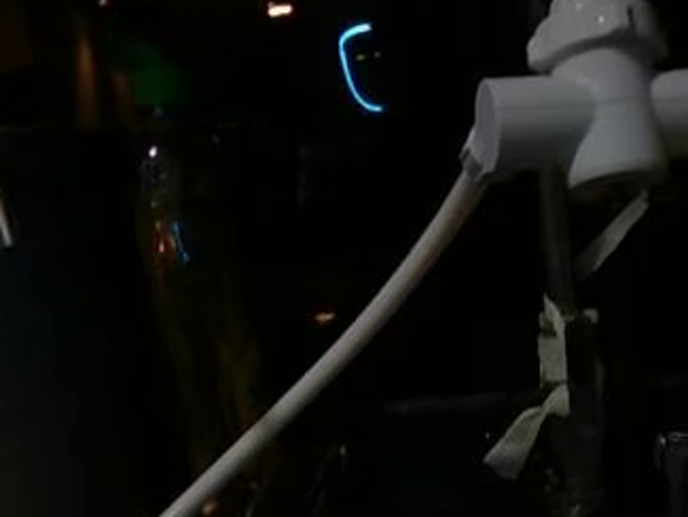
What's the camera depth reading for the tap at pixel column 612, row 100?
Roughly 0.255 m.

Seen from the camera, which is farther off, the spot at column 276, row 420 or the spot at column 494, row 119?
The spot at column 276, row 420.

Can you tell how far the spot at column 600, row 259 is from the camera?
Roughly 0.439 m.

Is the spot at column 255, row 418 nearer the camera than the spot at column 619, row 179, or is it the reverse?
The spot at column 619, row 179.

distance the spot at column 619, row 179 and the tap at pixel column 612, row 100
Roughly 0.024 m.

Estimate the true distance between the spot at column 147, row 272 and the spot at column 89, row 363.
Roughly 0.054 m.

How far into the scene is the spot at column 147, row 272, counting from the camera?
Roughly 0.447 m.

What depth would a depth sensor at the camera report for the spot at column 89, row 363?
Roughly 0.444 m.

